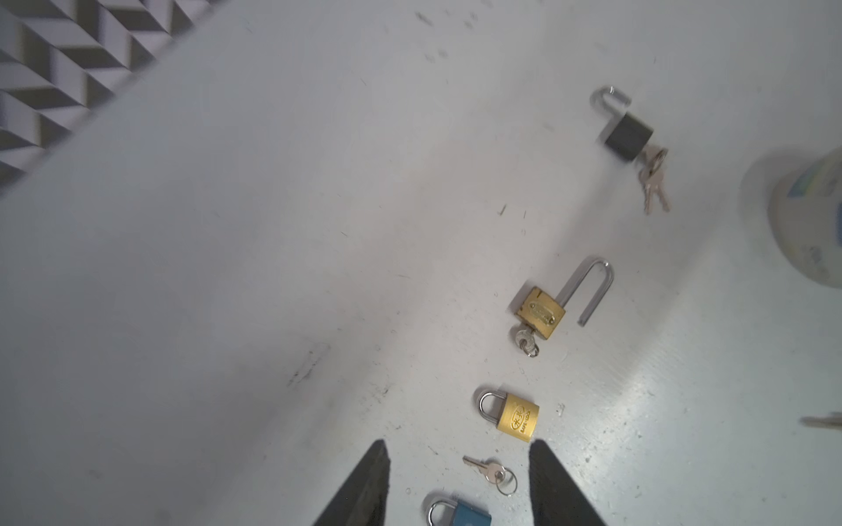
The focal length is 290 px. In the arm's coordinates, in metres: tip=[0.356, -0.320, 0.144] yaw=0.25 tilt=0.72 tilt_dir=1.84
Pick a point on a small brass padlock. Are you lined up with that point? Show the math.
Small brass padlock: at (515, 422)
Spot straight below the gripper: (454, 410)
Offset right in the image: about 0.042 m
Offset up in the image: about -0.006 m
Image right, in the arm's axes = (cos(yaw), sin(yaw)) = (cos(0.25), sin(0.25)) = (0.969, 0.247)
Image up, in the arm's axes = (-sin(yaw), cos(yaw)) = (-0.247, 0.969)
Move = offset right * image right + offset up * image up = 0.042 * (0.969, 0.247) + (-0.006) * (-0.247, 0.969) = (0.042, 0.005) m
Target = tip + move = (0.356, -0.320) + (0.042, 0.005) = (0.398, -0.315) m
Distance to move = sqrt(0.042^2 + 0.005^2) = 0.042 m
Lined up (within 0.02 m)? 0.042 >= 0.02, so no
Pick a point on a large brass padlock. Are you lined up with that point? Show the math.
Large brass padlock: at (542, 313)
Spot straight below the gripper: (454, 410)
Offset right in the image: about 0.065 m
Offset up in the image: about 0.065 m
Image right, in the arm's axes = (cos(yaw), sin(yaw)) = (cos(0.25), sin(0.25)) = (0.969, 0.247)
Image up, in the arm's axes = (-sin(yaw), cos(yaw)) = (-0.247, 0.969)
Move = offset right * image right + offset up * image up = 0.065 * (0.969, 0.247) + 0.065 * (-0.247, 0.969) = (0.047, 0.079) m
Target = tip + move = (0.356, -0.320) + (0.047, 0.079) = (0.403, -0.241) m
Distance to move = sqrt(0.047^2 + 0.079^2) = 0.092 m
Lined up (within 0.02 m)? 0.092 >= 0.02, so no
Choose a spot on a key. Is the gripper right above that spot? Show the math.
Key: at (492, 470)
Spot straight below the gripper: (454, 410)
Offset right in the image: about 0.026 m
Offset up in the image: about -0.037 m
Image right, in the arm's axes = (cos(yaw), sin(yaw)) = (cos(0.25), sin(0.25)) = (0.969, 0.247)
Image up, in the arm's axes = (-sin(yaw), cos(yaw)) = (-0.247, 0.969)
Move = offset right * image right + offset up * image up = 0.026 * (0.969, 0.247) + (-0.037) * (-0.247, 0.969) = (0.034, -0.029) m
Target = tip + move = (0.356, -0.320) + (0.034, -0.029) = (0.390, -0.349) m
Distance to move = sqrt(0.034^2 + (-0.029)^2) = 0.045 m
Lined up (within 0.02 m)? 0.045 >= 0.02, so no
